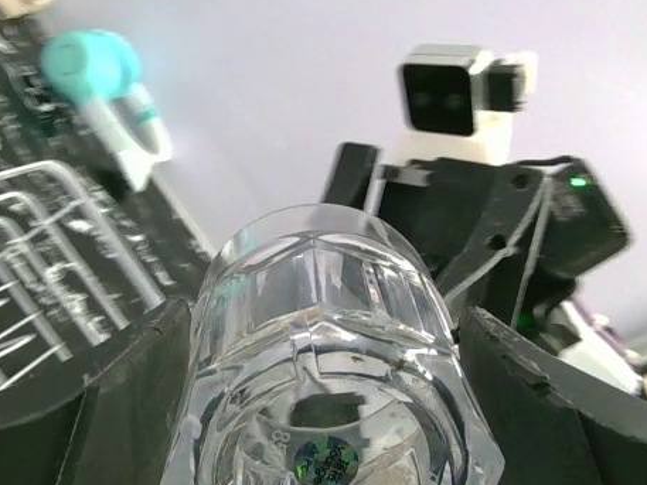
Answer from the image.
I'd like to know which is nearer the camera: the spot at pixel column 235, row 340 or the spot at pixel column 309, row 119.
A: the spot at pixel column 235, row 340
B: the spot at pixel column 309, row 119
A
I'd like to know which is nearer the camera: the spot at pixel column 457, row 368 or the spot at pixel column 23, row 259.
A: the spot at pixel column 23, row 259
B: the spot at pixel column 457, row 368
B
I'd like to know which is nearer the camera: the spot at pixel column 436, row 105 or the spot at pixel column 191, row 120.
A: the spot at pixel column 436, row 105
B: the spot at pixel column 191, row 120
A
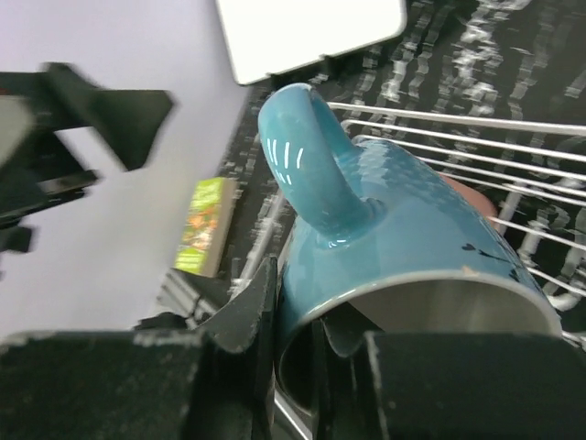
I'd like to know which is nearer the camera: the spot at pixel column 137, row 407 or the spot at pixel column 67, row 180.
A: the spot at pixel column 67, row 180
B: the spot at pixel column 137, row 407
B
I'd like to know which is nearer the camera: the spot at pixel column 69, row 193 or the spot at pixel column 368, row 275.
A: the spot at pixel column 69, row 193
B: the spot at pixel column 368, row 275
B
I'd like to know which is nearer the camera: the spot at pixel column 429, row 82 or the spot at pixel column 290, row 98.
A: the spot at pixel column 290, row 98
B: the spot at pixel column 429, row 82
A
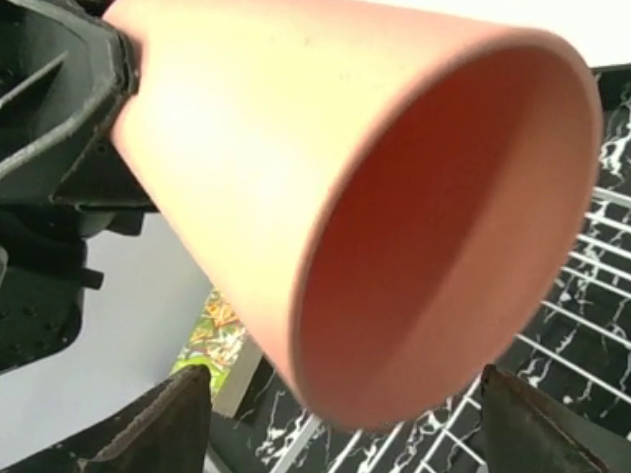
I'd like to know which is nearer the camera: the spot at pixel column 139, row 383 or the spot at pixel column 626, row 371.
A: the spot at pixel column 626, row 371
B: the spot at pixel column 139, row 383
A
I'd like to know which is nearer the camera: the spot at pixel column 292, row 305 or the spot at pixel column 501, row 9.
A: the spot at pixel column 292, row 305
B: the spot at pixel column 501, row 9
A
